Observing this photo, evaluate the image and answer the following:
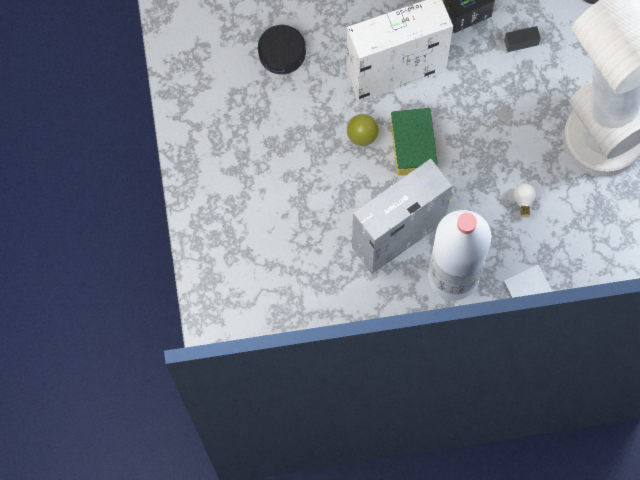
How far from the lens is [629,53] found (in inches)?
93.45

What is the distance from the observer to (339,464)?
359.1 centimetres

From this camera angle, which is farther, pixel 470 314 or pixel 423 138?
pixel 423 138

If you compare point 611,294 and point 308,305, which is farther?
point 308,305

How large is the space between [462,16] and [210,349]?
83.4 centimetres

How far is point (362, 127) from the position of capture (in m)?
2.86

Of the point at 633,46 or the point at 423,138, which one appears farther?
the point at 423,138

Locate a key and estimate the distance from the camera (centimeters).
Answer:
(501, 117), 292.0 centimeters

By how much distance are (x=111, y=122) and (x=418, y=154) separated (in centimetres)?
118.3

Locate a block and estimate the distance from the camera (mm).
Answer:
(522,39), 2930 mm

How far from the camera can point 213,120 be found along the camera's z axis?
2.93 metres

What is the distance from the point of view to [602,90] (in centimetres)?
256.5

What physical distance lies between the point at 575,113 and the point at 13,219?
1460 mm

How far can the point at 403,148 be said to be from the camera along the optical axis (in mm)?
2866

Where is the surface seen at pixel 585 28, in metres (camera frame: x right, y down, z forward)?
(0.387, -0.308, 2.409)

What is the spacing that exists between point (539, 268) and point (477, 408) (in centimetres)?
45.9

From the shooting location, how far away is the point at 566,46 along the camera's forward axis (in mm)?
2962

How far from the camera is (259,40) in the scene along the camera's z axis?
9.632 ft

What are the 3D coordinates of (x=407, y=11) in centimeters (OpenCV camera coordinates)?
(14.7, -38.3, 276.7)
